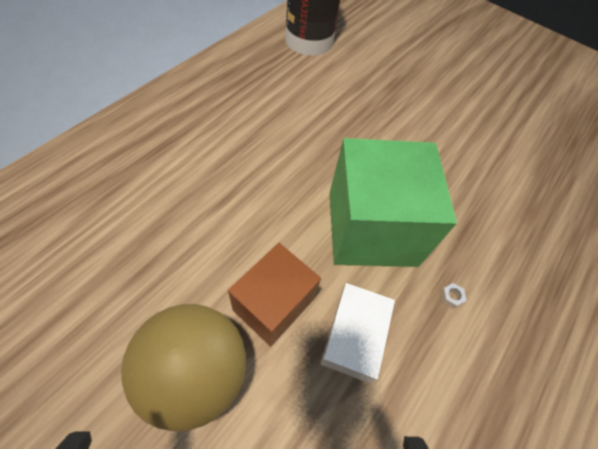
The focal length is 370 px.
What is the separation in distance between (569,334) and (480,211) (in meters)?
0.095

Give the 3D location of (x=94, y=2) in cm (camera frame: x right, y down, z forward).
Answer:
(-105.6, -114.7, 191.7)

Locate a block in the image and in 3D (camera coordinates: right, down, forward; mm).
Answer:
(274, 293), at (-13, 36, 193)

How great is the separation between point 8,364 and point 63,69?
1864 millimetres

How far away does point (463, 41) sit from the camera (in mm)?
383

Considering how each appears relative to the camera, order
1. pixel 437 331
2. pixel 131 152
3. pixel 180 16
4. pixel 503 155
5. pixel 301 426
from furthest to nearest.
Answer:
pixel 180 16 > pixel 503 155 > pixel 131 152 > pixel 437 331 > pixel 301 426

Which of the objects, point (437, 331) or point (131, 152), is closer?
point (437, 331)

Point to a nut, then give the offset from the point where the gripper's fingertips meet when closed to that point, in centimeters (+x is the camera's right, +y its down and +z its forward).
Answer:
(458,294), offset (11.5, -1.6, 13.1)

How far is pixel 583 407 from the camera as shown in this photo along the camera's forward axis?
21.0 centimetres

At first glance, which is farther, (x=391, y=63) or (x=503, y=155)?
(x=391, y=63)

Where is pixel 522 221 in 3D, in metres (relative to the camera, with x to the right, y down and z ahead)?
(0.165, -0.002, 0.273)

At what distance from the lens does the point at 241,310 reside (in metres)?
0.201

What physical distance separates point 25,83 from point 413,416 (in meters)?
1.981

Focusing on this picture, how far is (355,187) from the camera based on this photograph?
0.204m

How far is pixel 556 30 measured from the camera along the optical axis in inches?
21.27

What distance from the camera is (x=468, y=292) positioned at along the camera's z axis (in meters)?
0.241

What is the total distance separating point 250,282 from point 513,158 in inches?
9.62

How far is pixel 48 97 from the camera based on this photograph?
1.554m

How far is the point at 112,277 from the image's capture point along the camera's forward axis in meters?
0.227

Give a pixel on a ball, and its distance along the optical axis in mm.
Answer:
[183, 368], 152 mm
